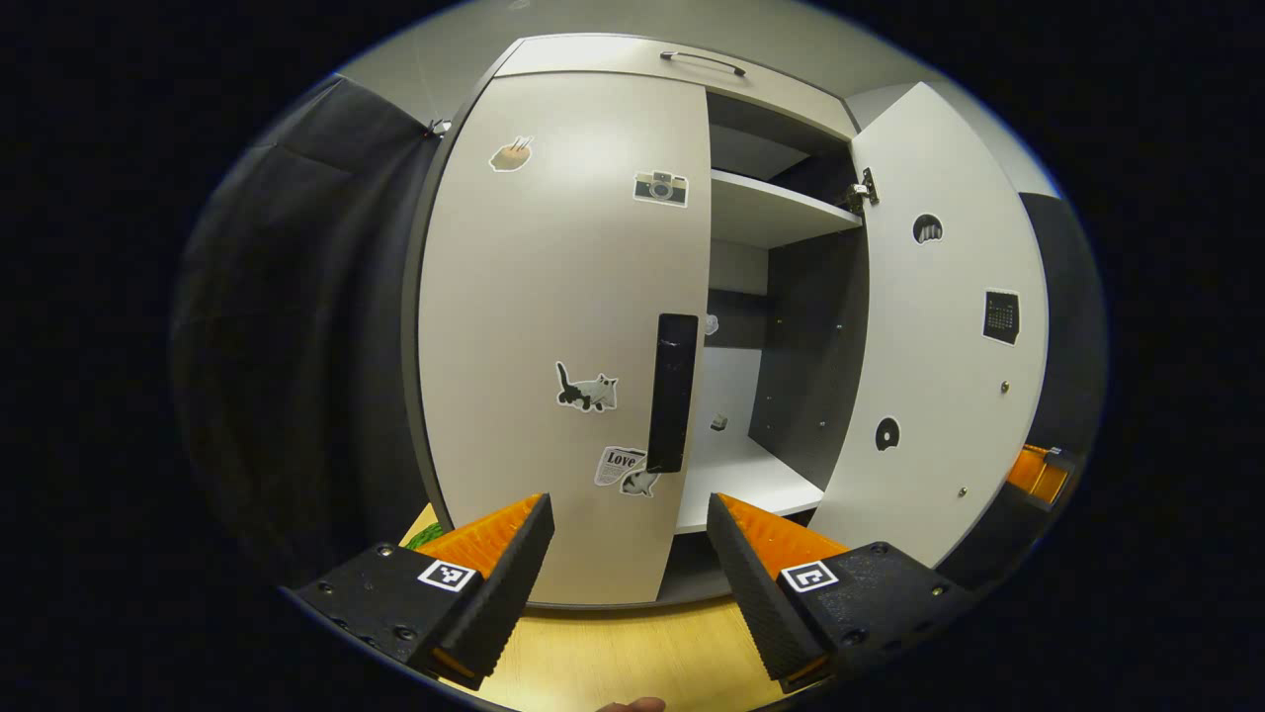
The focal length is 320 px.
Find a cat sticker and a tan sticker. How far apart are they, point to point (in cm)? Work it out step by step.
Cat sticker: at (587, 388), depth ≈ 25.0 cm
Tan sticker: at (511, 156), depth ≈ 20.0 cm
Difference across the image ≈ 22.9 cm
Depth difference = 25.0 − 20.0 = 5.0 cm
Total distance = √(difference across the image² + depth difference²) = √(22.9² + 5.0²) = 23.4 cm
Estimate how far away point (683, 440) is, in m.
0.238
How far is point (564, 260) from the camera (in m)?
0.227
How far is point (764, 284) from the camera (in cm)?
55.0
